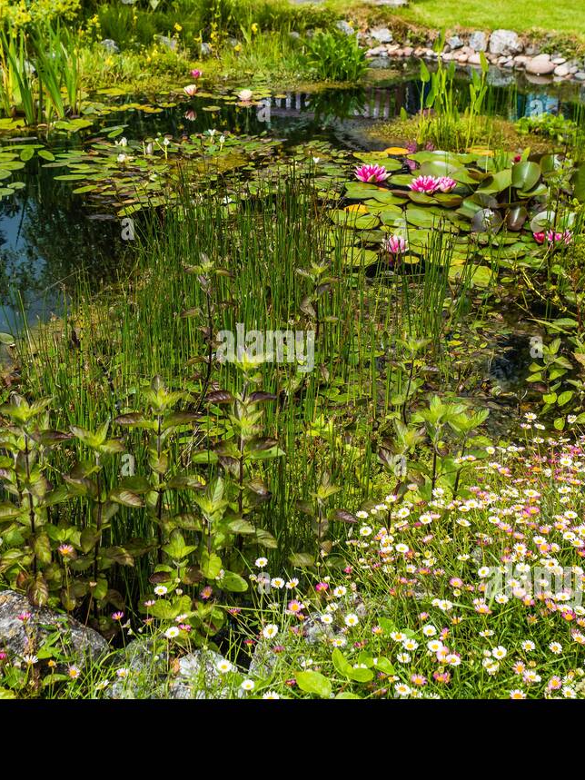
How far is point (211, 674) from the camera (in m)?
1.781
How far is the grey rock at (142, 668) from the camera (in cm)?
180.2
